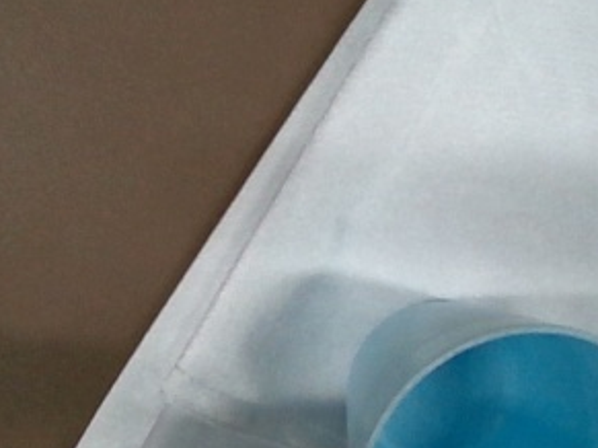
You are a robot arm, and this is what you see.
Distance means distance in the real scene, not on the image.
Straight-line distance, pixel x=467, y=136 to pixel x=276, y=227: 6.1cm.
The camera's distance to pixel x=214, y=428 comes out to 23.0cm.
The distance from the camera to pixel x=467, y=136 is 23.1cm.
